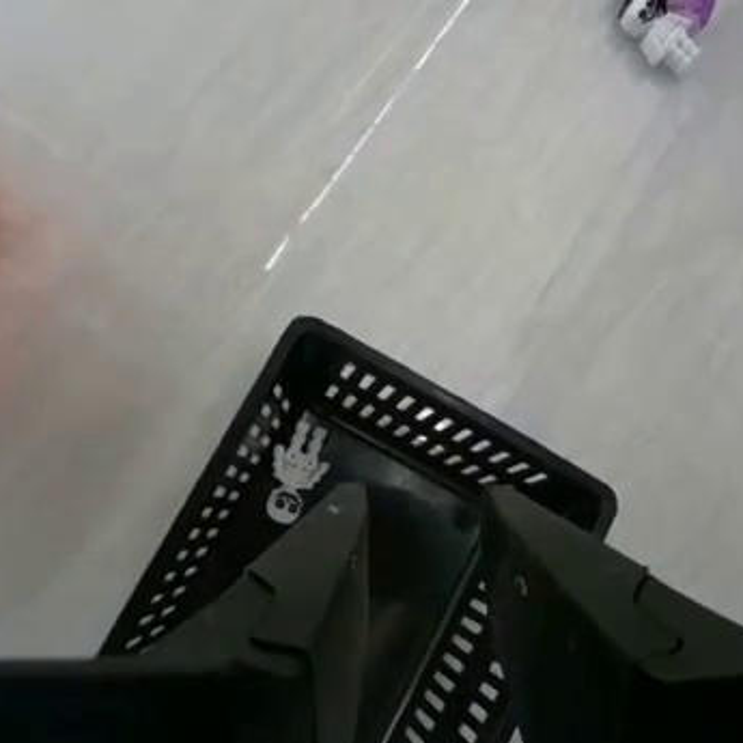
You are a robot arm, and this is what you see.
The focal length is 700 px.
Q1. If the gripper moves 6.3 cm in the direction it points, is it still short of the black tray @ [380, 427], or not?
A1. yes

Q2. Could you tell me how far to the left or right the black tray @ [380, 427] is from the fingers?
A2. left 0.5 cm

